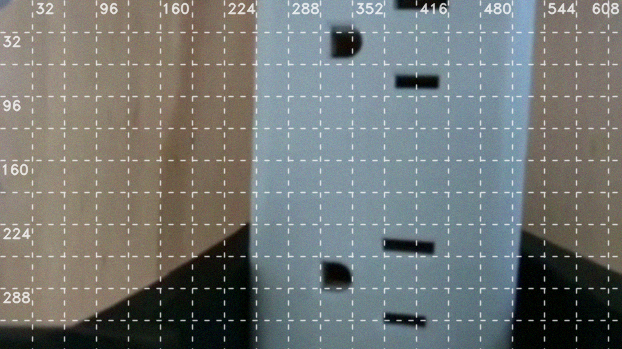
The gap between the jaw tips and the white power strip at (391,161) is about 4.1 cm.
